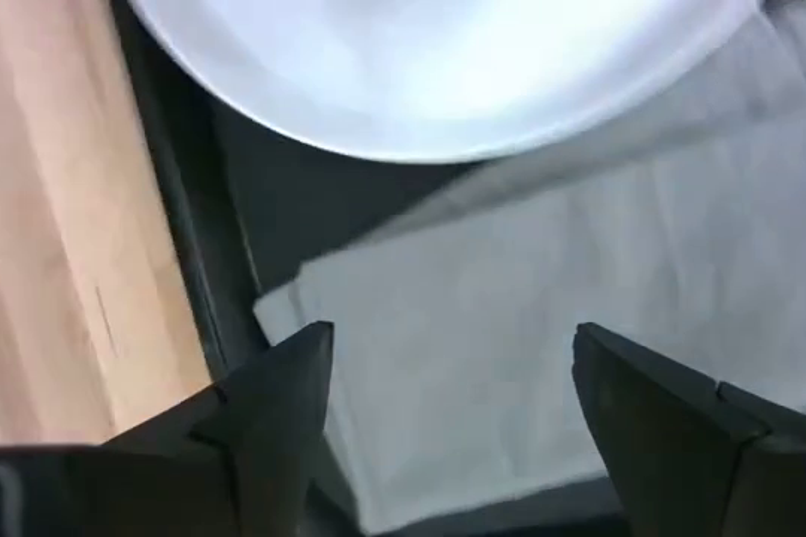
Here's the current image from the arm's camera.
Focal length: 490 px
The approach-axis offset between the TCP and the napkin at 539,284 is 7.5 centimeters.
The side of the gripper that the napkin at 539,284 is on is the right.
